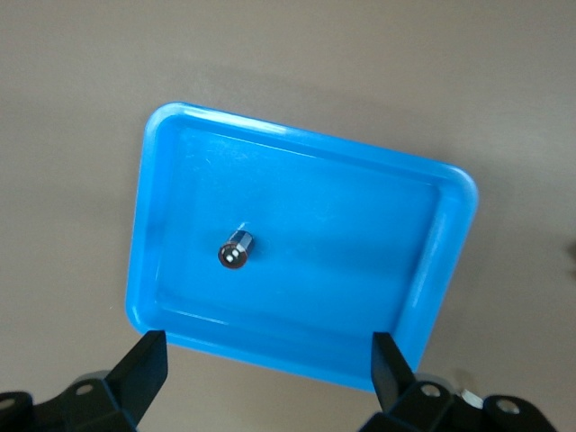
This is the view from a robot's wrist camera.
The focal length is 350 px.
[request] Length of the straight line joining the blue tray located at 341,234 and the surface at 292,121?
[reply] 13.2 cm
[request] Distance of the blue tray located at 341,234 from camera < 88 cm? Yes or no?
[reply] Yes
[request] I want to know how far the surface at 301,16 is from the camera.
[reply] 33.6 cm
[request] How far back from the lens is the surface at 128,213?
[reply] 39.3 cm
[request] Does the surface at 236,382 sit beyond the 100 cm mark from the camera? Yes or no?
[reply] No
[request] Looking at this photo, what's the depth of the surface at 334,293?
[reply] 40.0 cm
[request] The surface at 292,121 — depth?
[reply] 35.9 cm
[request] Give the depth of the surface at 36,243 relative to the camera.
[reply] 40.8 cm
